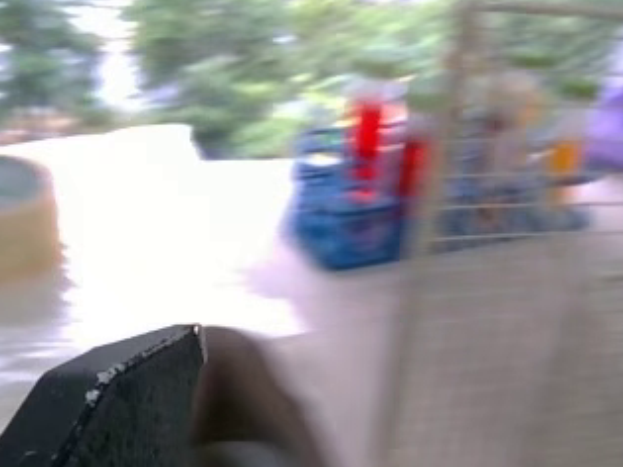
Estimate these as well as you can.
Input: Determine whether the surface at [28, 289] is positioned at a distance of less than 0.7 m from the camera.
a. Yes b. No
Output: a
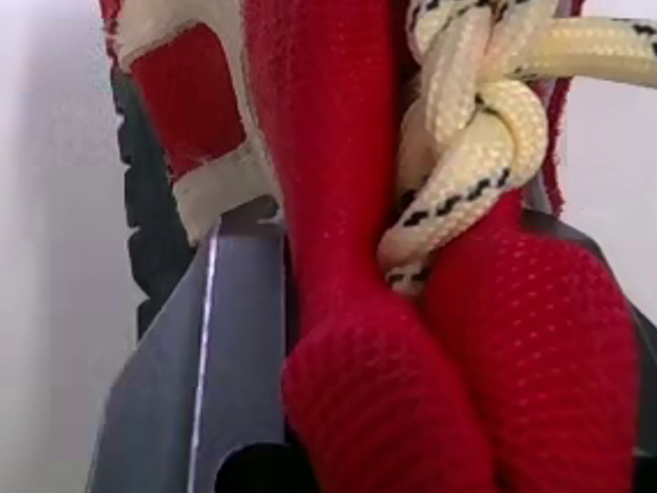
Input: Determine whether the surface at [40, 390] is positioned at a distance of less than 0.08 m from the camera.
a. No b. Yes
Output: a
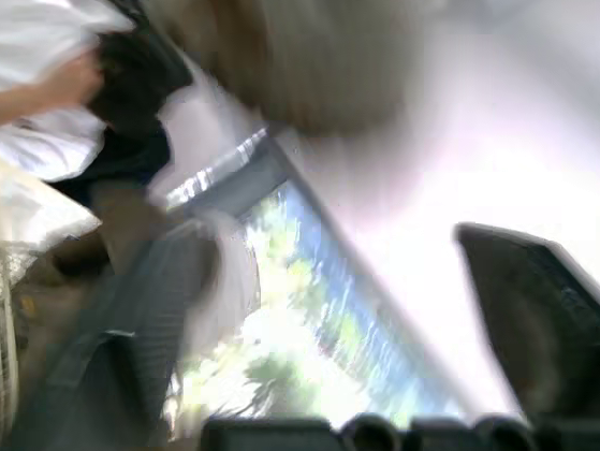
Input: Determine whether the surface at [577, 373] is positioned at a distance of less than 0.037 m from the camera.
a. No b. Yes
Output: a
